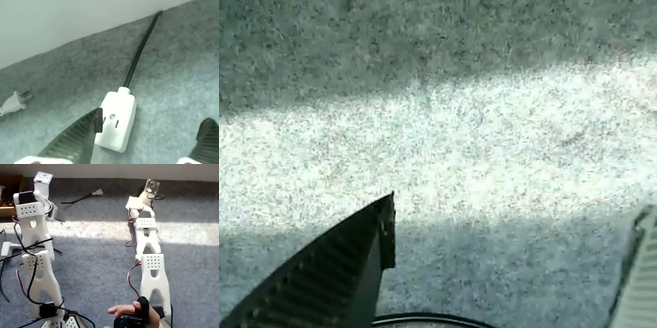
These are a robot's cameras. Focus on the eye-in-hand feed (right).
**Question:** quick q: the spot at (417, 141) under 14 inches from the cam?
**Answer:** yep

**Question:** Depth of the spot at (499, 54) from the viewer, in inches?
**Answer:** 7.1 inches

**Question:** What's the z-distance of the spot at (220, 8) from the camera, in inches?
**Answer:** 7.4 inches

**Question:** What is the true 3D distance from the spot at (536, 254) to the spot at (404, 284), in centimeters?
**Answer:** 5.8 centimeters

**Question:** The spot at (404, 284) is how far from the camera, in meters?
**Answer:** 0.203 meters

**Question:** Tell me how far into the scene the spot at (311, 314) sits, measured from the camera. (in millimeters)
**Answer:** 87 millimeters

